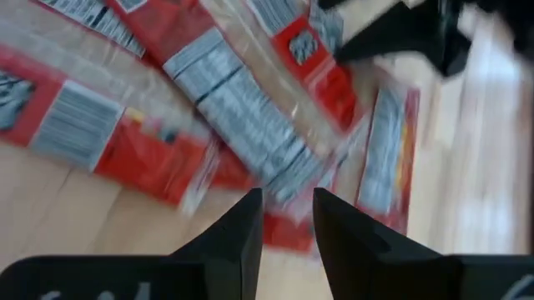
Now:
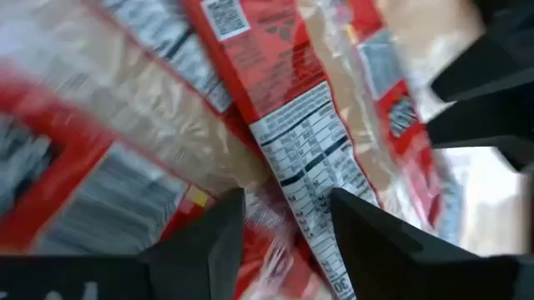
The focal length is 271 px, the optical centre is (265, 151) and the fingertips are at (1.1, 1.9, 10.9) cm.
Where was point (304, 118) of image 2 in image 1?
[202, 55]
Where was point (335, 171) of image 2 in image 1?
[237, 91]
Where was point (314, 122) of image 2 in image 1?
[212, 57]
